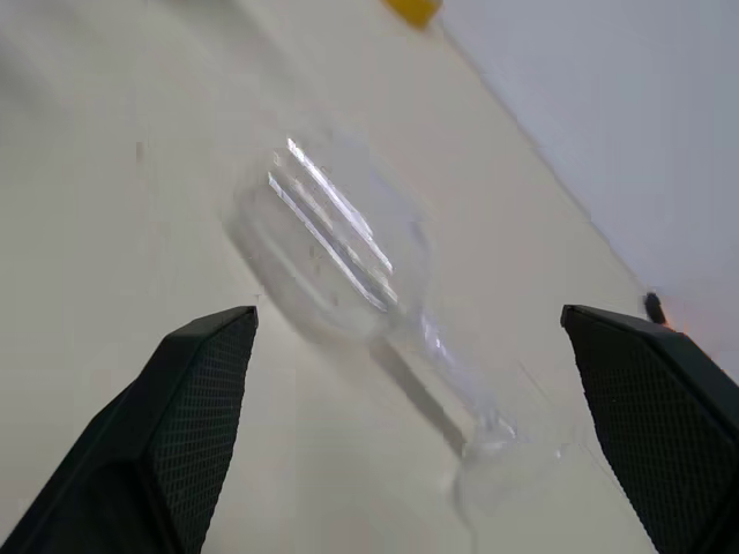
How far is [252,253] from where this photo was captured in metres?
0.227

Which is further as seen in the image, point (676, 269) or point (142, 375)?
point (676, 269)

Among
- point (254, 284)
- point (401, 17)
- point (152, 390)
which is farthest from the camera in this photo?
point (401, 17)

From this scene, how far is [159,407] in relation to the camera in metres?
0.061

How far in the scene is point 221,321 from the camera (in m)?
0.085

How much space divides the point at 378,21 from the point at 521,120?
0.261 m

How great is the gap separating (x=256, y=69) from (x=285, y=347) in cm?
20.3

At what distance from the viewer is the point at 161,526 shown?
0.198 ft

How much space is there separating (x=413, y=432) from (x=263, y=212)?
0.461 ft

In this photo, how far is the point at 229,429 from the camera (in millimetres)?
84

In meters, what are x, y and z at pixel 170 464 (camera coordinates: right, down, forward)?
(-0.026, 0.025, 0.061)

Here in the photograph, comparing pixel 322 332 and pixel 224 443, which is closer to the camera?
pixel 224 443

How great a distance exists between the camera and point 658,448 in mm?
69

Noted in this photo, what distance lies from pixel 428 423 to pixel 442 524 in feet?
0.162

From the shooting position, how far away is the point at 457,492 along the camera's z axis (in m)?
0.237

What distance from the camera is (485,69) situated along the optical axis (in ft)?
2.153

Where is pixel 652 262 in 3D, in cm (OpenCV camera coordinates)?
(40.8, -2.2, 64.3)

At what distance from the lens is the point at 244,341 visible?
94 millimetres

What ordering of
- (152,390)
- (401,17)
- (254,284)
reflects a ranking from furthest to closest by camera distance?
(401,17) > (254,284) > (152,390)

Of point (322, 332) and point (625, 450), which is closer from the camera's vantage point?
point (625, 450)

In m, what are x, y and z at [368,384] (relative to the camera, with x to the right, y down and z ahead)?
(0.002, 0.055, 0.234)
